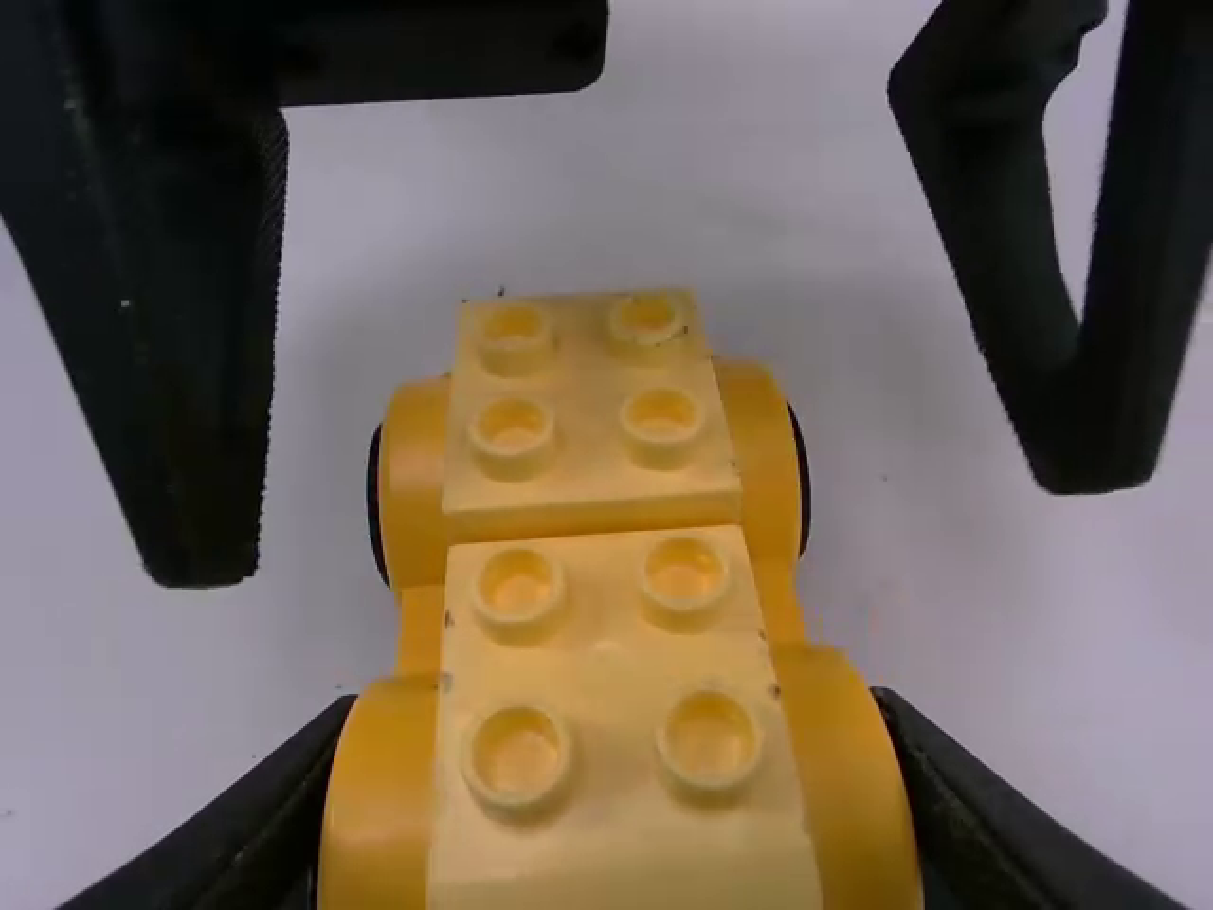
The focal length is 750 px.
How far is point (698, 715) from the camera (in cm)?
6.6
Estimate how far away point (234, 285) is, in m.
0.09
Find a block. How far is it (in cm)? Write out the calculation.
Position in the image: (616, 766)
Edge pixels: (438, 717), (783, 717)
Apparent size = 783 - 438 = 345 px
Actual size ≈ 3.1 cm
Depth = focal length · actual size / apparent size = 750 · 3.1 / 345 = 6.7 cm
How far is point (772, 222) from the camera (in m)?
0.18
